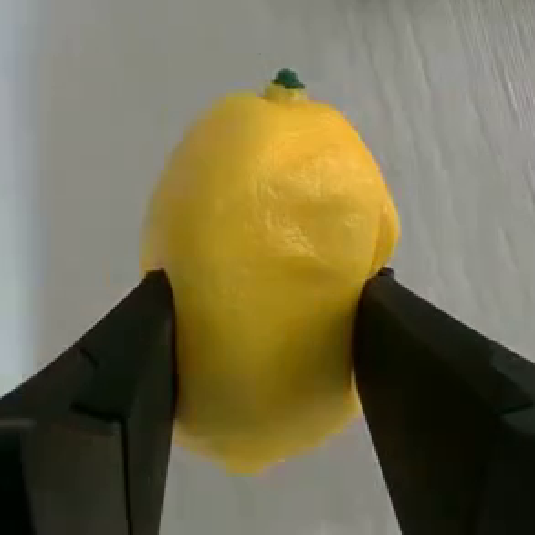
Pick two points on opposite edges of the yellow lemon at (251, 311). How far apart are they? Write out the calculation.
Actual size ≈ 6.8 cm
Opposite edges: (217, 459), (304, 91)
Size in pixels = √((304 - 217)² + (459 - 91)²) = 378 px
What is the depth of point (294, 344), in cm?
9.8
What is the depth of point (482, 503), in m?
0.062
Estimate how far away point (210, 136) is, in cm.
10.8
